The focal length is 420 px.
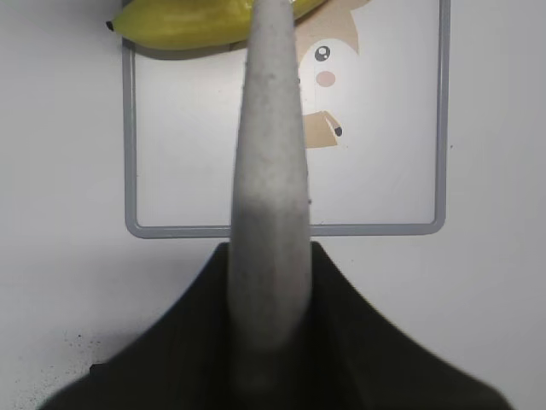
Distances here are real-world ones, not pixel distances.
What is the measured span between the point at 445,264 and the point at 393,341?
0.841ft

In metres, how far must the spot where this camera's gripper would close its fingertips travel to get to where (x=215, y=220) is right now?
0.170

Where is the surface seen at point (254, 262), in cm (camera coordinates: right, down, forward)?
(-0.4, 1.5, 8.7)

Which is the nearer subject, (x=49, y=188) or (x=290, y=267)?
(x=290, y=267)

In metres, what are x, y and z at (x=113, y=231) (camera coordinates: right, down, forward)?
(-0.110, 0.029, 0.288)

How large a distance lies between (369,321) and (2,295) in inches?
11.51

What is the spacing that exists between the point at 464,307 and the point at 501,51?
0.183m

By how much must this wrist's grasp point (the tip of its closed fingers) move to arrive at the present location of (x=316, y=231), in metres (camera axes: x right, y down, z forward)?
(0.031, 0.004, 0.171)

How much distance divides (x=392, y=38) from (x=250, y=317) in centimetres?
25.6

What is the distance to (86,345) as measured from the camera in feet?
0.955

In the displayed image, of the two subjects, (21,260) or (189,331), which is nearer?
(189,331)

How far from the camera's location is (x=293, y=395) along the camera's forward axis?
0.084 metres

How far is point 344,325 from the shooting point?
3.03 inches

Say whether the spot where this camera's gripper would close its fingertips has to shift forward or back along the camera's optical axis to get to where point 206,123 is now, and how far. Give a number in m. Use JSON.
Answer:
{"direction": "forward", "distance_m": 0.162}

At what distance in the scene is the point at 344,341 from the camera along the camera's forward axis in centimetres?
7.2

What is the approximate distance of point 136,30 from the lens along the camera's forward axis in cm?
25.1

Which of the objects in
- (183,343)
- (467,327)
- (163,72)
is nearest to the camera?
(183,343)

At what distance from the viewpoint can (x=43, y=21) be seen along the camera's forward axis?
27.6cm

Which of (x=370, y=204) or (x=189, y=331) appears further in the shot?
(x=370, y=204)

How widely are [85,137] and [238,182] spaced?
8.85 inches

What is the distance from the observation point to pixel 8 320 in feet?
0.939

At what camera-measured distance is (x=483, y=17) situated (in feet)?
0.959

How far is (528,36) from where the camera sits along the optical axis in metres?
0.295

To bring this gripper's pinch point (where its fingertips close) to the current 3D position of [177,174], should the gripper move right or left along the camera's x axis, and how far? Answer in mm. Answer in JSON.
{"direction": "left", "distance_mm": 65}

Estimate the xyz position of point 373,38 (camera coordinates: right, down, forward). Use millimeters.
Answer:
(67, -103, 288)

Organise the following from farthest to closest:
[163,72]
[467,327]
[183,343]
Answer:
[467,327], [163,72], [183,343]

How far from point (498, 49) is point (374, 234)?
0.509 ft
